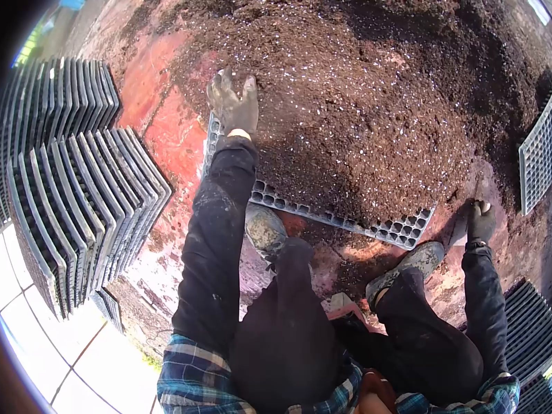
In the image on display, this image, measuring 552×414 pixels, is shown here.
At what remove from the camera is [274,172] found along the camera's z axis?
42.0cm

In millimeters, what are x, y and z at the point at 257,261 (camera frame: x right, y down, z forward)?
(-54, 155, 589)

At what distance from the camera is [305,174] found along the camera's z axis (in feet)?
1.300

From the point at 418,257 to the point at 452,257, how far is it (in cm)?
14.6

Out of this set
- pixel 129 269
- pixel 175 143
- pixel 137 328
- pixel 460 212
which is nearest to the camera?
pixel 460 212

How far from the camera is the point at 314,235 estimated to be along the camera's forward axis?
0.498 metres

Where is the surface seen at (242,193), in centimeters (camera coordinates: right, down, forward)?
(-5.2, -2.1, 32.7)

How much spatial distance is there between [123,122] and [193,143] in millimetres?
355

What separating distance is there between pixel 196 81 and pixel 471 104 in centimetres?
63.6

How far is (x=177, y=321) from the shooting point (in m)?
0.199

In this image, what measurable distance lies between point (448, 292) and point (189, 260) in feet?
2.317

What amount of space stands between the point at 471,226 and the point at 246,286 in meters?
0.640

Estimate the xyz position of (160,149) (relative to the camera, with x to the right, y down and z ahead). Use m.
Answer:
(-0.340, -0.164, 0.538)

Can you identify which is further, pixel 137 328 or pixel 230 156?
pixel 137 328

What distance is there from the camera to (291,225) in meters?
0.511

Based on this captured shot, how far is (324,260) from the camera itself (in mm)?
524

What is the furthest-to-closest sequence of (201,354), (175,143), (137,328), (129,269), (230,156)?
(137,328) > (129,269) > (175,143) > (230,156) > (201,354)

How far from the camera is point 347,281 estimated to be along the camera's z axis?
52.7cm

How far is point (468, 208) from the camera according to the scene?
1.194 feet

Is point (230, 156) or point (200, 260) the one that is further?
point (230, 156)

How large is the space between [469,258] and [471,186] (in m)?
0.180

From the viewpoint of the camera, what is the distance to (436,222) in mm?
408
